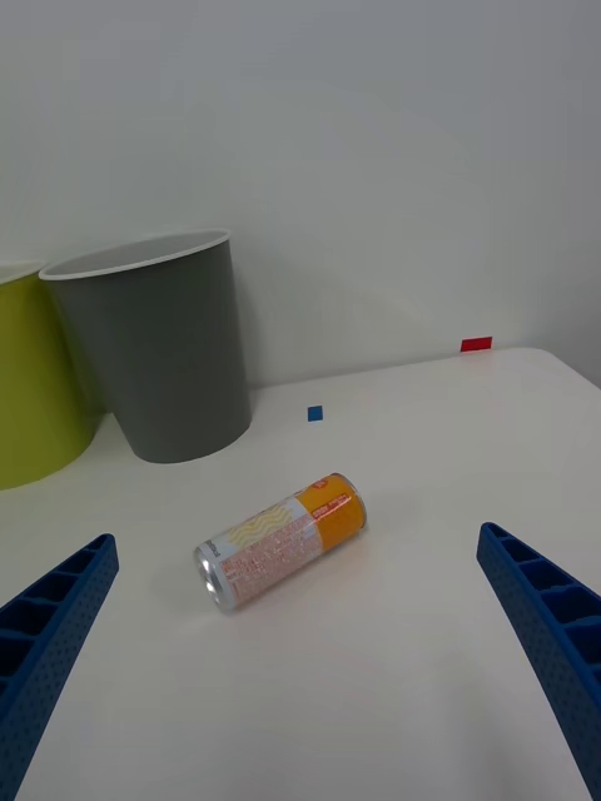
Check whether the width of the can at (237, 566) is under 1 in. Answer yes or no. No.
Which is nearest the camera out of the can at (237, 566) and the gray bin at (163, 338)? The can.
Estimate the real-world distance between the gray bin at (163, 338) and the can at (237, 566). Roughly 10 in.
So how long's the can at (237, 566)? Roughly 5 in.
